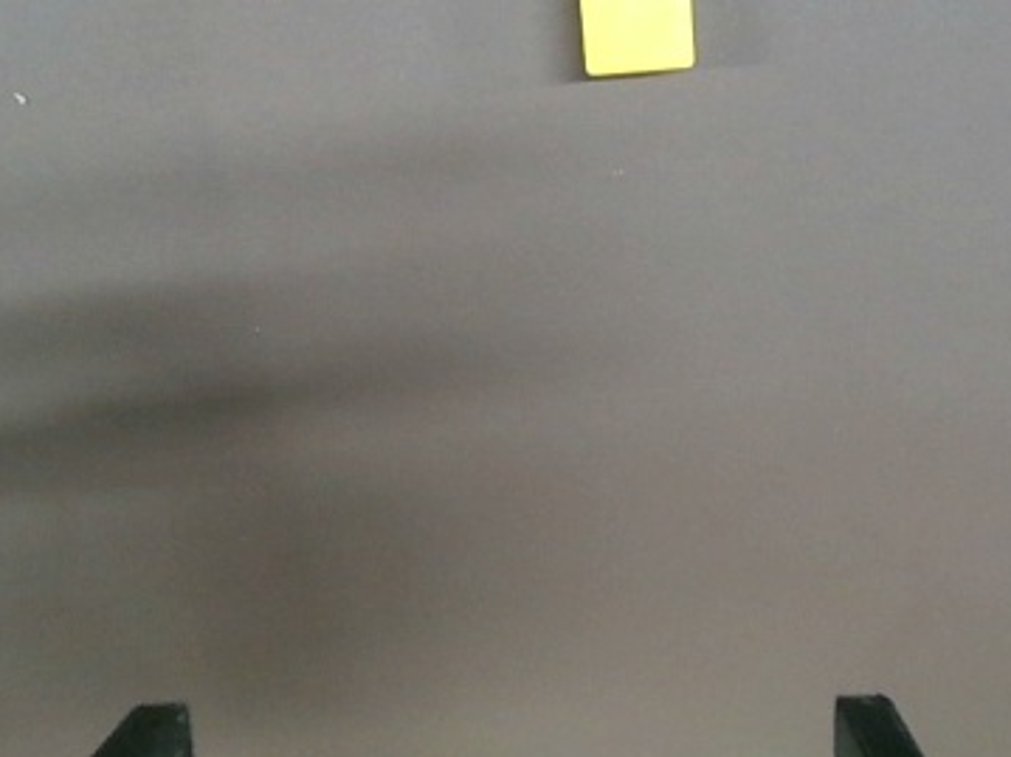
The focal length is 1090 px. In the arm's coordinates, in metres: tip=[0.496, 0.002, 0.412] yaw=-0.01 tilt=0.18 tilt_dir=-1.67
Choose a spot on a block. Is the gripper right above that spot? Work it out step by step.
Block: pixel (635, 12)
Spot straight below the gripper: (571, 198)
Gap right in the picture ≈ 0.030 m
Gap up in the picture ≈ 0.093 m
Picture right, in the arm's axes = (cos(yaw), sin(yaw)) = (cos(-0.01), sin(-0.01)) = (1.000, -0.010)
Picture up, in the arm's axes = (-sin(yaw), cos(yaw)) = (0.010, 1.000)
Move = gap right * picture right + gap up * picture up = 0.030 * (1.000, -0.010) + 0.093 * (0.010, 1.000) = (0.031, 0.093) m
Target = tip + move = (0.496, 0.002) + (0.031, 0.093) = (0.527, 0.095) m
Length of the move = sqrt(0.031^2 + 0.093^2) = 0.098 m
Lined up (within 0.02 m)? 0.098 >= 0.02, so no
